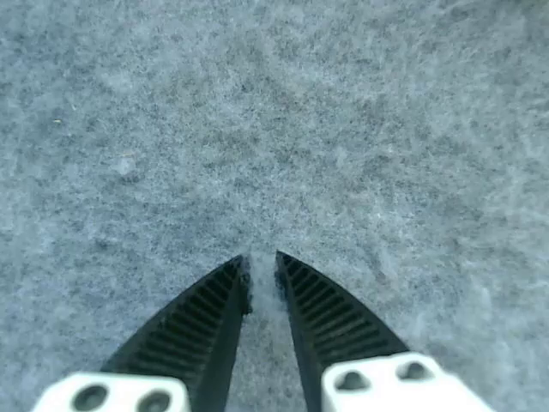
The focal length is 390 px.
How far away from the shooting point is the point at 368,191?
0.130m

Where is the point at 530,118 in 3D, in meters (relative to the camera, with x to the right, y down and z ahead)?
(0.085, -0.029, 0.128)

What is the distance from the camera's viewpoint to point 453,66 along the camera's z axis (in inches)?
5.11

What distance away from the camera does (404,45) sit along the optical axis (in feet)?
0.430

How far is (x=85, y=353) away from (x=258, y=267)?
2.61 inches

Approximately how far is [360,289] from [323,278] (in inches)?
0.94

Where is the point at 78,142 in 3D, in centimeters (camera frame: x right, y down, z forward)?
(-6.9, -2.3, 13.7)

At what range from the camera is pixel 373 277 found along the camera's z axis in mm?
128

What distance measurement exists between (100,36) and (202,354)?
11.6 cm

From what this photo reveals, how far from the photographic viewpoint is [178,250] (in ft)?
0.436

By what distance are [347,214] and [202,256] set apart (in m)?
0.051

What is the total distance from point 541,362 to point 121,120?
161 millimetres

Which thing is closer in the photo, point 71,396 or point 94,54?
point 71,396

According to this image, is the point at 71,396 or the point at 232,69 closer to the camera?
the point at 71,396

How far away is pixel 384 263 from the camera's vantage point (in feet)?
0.420

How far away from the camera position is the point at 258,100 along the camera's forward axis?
134mm

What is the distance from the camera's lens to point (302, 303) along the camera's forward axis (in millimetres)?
102

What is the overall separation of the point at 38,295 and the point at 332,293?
4.05 inches

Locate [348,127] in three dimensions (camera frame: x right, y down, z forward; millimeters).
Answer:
(26, -27, 131)

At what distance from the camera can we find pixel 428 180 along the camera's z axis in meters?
0.129
